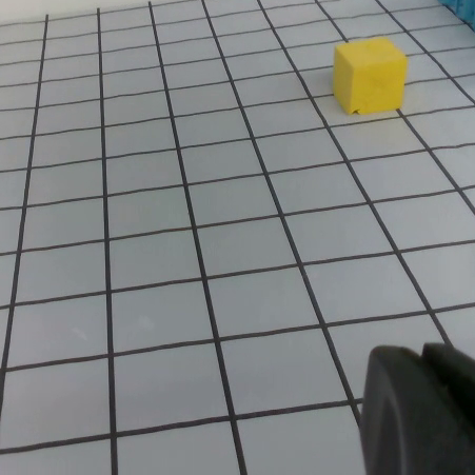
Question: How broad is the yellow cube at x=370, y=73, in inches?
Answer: 1.9 inches

